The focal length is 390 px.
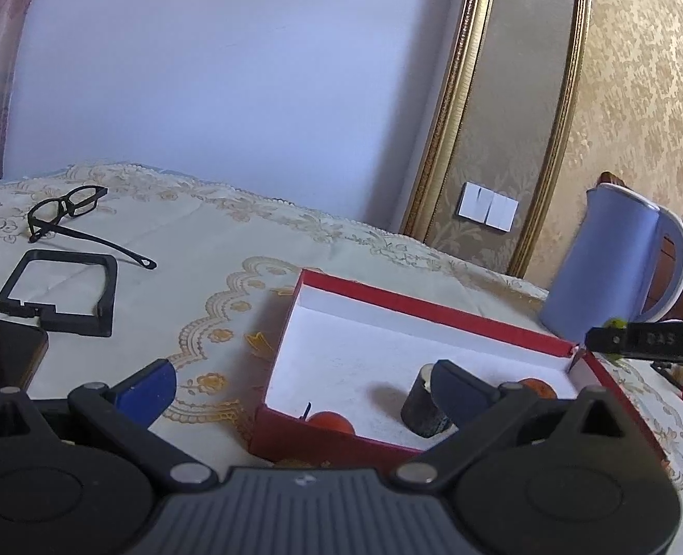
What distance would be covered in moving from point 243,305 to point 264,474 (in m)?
0.264

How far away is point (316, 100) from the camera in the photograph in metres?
0.909

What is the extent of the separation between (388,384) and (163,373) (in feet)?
0.609

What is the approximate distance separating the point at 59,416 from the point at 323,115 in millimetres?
964

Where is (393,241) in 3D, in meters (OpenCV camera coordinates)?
(0.093, -0.062, 0.677)

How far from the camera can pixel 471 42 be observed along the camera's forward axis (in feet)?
2.604

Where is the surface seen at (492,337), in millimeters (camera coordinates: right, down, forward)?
(149, 59, 357)

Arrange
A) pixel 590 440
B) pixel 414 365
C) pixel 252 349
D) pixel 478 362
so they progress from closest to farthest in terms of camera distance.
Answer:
pixel 590 440, pixel 252 349, pixel 414 365, pixel 478 362

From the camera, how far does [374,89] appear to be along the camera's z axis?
36.08 inches

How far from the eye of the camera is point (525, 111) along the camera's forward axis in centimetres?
89.0

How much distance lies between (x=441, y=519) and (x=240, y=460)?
145mm

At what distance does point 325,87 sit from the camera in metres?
0.900

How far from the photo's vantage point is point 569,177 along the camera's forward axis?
1015 millimetres

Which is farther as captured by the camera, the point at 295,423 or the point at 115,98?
the point at 115,98

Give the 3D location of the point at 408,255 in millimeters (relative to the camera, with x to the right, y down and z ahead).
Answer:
(108, -34, 617)

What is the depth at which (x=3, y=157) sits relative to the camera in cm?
80.9

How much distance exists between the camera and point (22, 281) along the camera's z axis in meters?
0.228

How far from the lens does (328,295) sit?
340mm

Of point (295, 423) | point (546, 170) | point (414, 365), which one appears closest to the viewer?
point (295, 423)

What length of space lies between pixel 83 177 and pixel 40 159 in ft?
1.901

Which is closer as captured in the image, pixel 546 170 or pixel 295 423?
pixel 295 423

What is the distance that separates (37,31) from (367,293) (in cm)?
120.9

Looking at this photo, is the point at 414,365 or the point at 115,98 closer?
the point at 414,365
